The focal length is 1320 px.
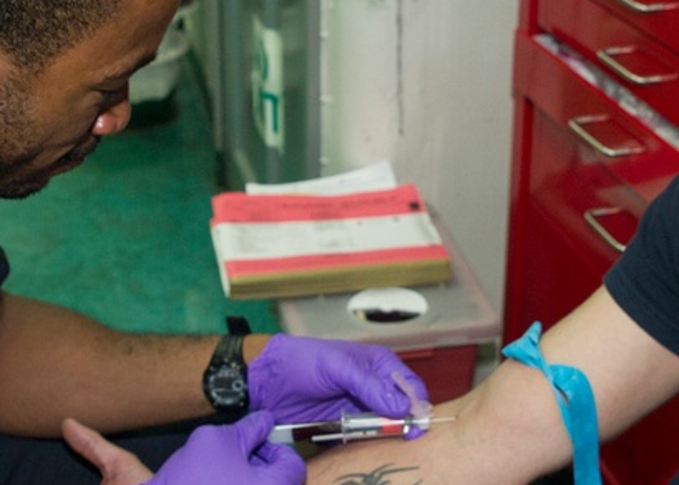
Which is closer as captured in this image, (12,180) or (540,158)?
(12,180)

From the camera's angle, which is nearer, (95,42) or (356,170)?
(95,42)

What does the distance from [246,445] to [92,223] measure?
6.91 ft

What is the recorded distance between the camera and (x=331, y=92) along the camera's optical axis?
7.86 feet

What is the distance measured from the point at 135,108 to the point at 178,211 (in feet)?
1.88

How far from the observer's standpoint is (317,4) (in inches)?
91.9

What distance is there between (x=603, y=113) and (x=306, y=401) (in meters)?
0.66

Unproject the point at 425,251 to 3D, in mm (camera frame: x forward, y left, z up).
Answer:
(2052, -135, -14)

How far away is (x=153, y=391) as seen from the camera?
1.59 m

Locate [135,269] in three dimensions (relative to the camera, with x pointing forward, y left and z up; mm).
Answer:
(3144, 467, -65)

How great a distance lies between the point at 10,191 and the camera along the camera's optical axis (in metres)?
1.20

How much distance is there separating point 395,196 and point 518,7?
0.40 meters

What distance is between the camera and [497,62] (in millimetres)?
2373

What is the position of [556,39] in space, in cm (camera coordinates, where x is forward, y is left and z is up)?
(211, -35, 33)

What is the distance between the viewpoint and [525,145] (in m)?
2.24

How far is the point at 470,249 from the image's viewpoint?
256cm

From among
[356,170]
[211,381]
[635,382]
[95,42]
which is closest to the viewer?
[95,42]

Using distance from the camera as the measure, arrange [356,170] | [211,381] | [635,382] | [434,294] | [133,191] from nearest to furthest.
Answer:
1. [635,382]
2. [211,381]
3. [434,294]
4. [356,170]
5. [133,191]

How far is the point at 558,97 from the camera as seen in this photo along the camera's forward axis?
205 centimetres

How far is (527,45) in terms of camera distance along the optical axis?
7.06ft

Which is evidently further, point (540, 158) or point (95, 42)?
point (540, 158)

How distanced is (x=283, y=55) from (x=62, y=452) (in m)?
1.24

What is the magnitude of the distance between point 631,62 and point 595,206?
25 cm
